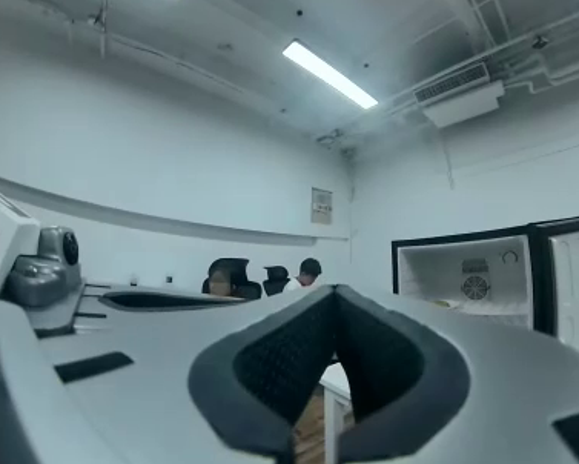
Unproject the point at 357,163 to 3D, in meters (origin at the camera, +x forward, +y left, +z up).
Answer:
(3.755, -1.158, 1.166)

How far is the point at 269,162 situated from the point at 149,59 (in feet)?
6.301

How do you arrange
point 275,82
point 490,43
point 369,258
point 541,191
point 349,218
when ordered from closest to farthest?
point 490,43, point 541,191, point 275,82, point 369,258, point 349,218

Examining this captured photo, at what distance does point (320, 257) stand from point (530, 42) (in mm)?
3798

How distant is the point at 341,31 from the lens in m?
1.737

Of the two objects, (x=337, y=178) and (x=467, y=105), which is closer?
(x=467, y=105)

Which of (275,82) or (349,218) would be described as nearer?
(275,82)

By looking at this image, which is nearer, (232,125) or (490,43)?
(490,43)

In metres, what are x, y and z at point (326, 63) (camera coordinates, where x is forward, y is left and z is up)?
(1.609, -0.268, 1.416)

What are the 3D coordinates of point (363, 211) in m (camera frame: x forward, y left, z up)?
(3.574, -1.170, 0.307)

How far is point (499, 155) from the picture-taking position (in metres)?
1.865

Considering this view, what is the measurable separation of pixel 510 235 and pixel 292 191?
289.2 cm

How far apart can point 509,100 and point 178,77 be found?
13.335 ft

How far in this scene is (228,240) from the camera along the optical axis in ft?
8.843

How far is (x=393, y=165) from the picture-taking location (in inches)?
122.73

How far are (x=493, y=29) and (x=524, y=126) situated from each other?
117.3 cm

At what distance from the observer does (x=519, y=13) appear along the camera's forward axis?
91.9cm

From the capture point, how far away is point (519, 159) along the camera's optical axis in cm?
167.8

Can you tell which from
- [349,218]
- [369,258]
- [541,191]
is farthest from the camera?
[349,218]

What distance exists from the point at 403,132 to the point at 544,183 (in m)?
2.075

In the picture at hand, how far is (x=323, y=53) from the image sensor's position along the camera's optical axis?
205.1 cm

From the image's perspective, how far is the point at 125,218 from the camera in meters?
2.147

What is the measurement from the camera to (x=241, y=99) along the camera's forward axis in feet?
8.823
